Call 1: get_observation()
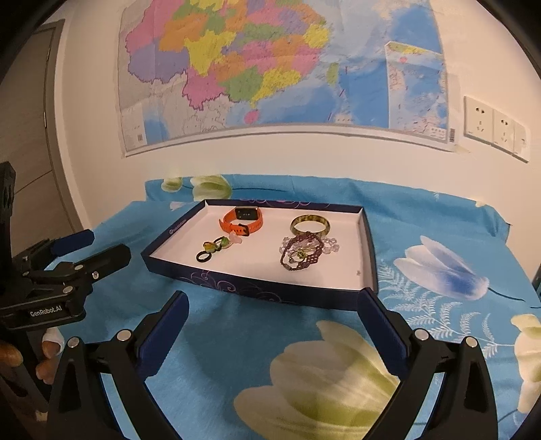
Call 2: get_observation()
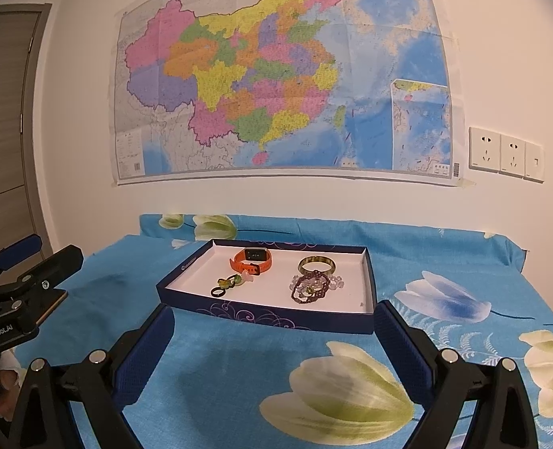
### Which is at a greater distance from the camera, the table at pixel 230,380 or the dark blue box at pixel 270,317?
dark blue box

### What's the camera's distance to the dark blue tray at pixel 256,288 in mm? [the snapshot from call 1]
206

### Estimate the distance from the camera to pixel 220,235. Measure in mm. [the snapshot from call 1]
329

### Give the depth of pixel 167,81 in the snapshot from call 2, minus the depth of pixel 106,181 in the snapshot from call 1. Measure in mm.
-159

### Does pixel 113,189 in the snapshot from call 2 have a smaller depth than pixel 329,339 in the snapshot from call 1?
Nope.

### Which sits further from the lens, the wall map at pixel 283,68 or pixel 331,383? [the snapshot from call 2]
wall map at pixel 283,68

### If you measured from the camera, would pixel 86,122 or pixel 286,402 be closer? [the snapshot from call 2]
pixel 286,402

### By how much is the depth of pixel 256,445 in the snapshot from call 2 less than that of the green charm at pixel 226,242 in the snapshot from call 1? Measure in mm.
161

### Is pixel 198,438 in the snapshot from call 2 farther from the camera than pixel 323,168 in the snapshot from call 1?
Nope.

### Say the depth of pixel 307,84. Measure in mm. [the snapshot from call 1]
317

